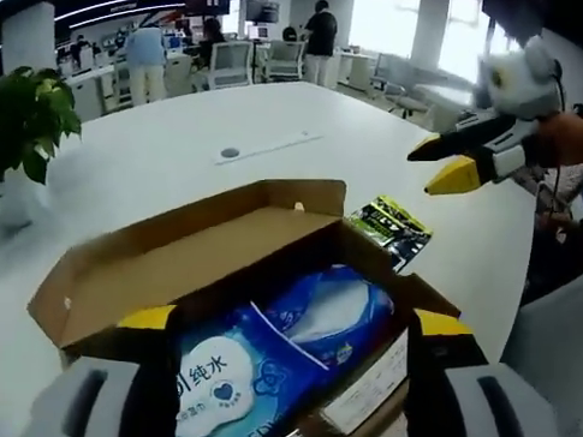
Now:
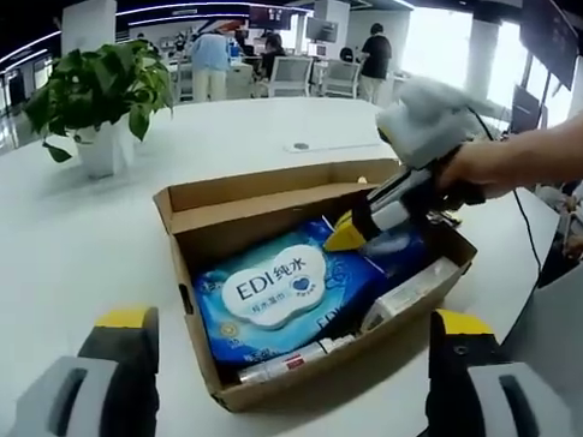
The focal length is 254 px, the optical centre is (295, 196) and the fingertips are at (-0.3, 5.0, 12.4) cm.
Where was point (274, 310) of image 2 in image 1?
[196, 422]
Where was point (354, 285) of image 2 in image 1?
[289, 392]
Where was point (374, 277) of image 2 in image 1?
[316, 378]
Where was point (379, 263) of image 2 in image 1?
[322, 355]
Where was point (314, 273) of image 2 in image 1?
[238, 377]
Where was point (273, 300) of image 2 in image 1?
[193, 411]
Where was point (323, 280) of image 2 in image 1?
[251, 385]
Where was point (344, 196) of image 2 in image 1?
[265, 258]
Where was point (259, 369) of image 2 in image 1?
out of view
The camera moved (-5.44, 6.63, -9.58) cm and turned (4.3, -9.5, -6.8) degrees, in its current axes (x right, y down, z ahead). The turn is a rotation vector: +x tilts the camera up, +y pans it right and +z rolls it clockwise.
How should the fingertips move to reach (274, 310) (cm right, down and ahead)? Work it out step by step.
Match in image 1: (196, 422)
Lens distortion: too large to triangulate
Estimated depth ~ 21.7 cm
Right of the camera ~ -1.9 cm
Down from the camera ~ 10.5 cm
Offset = (right, down, depth) - fingertips = (-1.9, 10.5, 21.7) - (-0.3, 5.0, 12.4) = (-1.6, 5.5, 9.3) cm
Between the fingers? no
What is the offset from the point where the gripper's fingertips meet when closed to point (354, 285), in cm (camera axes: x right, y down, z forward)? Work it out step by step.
Match in image 1: (289, 392)
Lens distortion: too large to triangulate
Estimated depth ~ 23.3 cm
Right of the camera ~ 5.7 cm
Down from the camera ~ 8.7 cm
Offset = (right, down, depth) - fingertips = (5.7, 8.7, 23.3) - (-0.3, 5.0, 12.4) = (6.0, 3.7, 10.9) cm
Between the fingers? no
